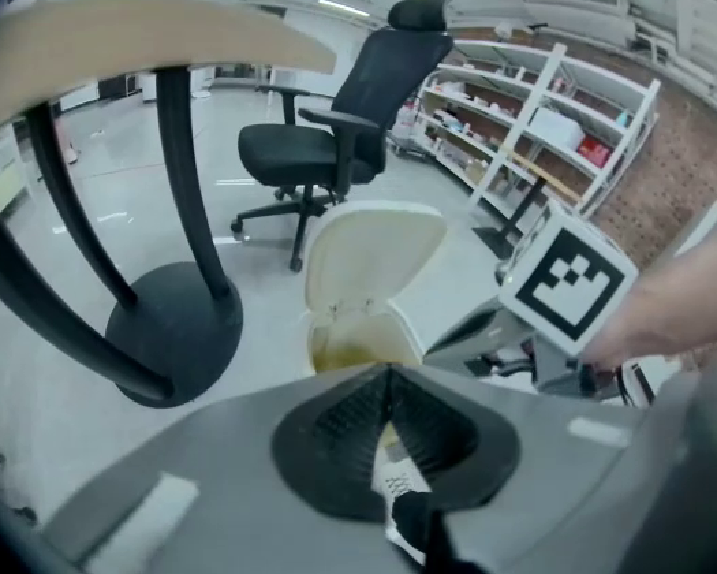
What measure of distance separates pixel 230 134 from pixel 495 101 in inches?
125.16

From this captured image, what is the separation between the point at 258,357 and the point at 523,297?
0.668 meters

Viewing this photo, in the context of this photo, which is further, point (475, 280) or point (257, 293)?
point (475, 280)

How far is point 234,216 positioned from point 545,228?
1.134m

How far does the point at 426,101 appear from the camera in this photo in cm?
248.5

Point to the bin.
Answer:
(354, 334)

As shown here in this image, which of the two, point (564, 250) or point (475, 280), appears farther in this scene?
point (475, 280)

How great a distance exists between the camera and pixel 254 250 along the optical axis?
0.826 meters

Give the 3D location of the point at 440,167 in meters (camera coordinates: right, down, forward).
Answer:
(1.098, -1.623, 2.370)

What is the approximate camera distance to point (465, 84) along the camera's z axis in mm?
1846

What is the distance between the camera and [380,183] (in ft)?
4.934

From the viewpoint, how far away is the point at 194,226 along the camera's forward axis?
18.83 inches

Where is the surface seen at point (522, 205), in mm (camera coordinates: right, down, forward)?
(1201, -580, 1161)

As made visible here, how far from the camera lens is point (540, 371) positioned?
0.122m

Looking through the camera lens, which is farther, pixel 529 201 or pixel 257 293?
pixel 529 201

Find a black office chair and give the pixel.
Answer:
(291, 155)

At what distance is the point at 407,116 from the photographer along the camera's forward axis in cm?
214.7

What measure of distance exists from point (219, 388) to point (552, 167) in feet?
10.046

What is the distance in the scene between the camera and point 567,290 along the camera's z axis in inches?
3.86
